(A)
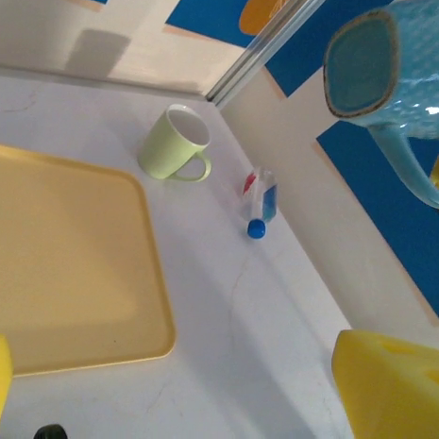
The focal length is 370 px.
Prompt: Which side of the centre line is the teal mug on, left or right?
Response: right

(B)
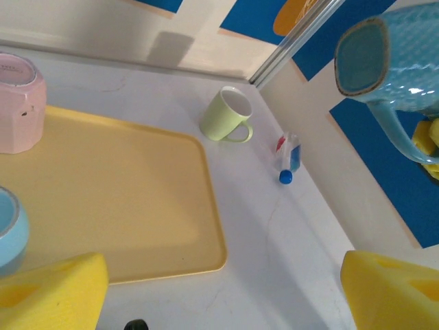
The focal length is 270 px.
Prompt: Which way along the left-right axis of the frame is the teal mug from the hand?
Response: right

